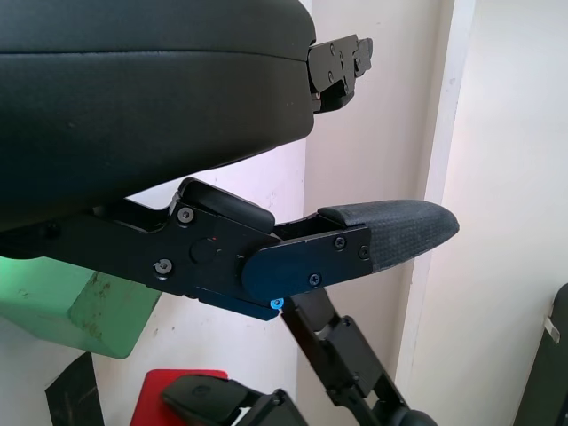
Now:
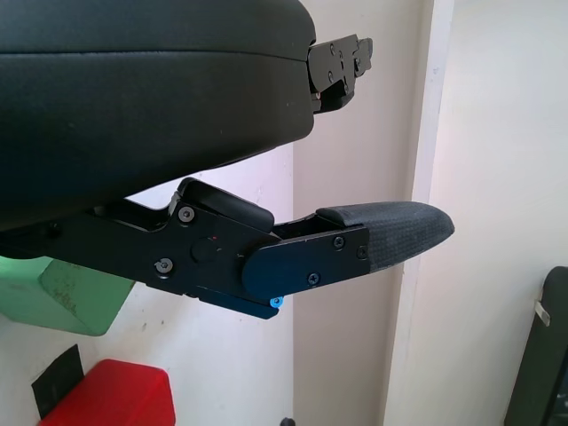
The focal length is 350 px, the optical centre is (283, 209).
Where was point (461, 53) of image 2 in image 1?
[477, 63]
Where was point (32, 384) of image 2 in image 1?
[45, 390]
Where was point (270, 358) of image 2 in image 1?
[275, 364]
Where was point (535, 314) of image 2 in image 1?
[544, 330]
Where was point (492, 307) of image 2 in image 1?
[500, 321]
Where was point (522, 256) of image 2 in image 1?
[532, 271]
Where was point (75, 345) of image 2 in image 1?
[88, 353]
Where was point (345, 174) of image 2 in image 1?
[356, 181]
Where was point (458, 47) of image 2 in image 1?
[475, 57]
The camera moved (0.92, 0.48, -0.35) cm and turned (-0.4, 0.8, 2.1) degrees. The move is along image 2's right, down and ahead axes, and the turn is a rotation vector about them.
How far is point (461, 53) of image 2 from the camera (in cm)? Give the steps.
Match in image 1: (477, 63)
Lens distortion: small
Corrected for the turn = (477, 63) rotated by (0.4, -0.8, -2.1) degrees = (466, 54)
Disparity in x = 466 - 461 = 5 px, too small to triangulate
Depth ≈ 72.4 cm
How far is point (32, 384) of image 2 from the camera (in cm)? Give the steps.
Match in image 1: (45, 390)
Lens distortion: small
Corrected for the turn = (45, 390) rotated by (0.4, -0.8, -2.1) degrees = (46, 397)
Disparity in x = 46 - 32 = 14 px
Pixels from centre = 46 - 283 = -237 px
Depth = (focal length × move right - pixels from centre × move ahead) / disparity = (350 × 0.92 - (-237) × (-0.35)) / 14 = (322 - 82.95) / 14 = 239.05 / 14 = 17.1 cm
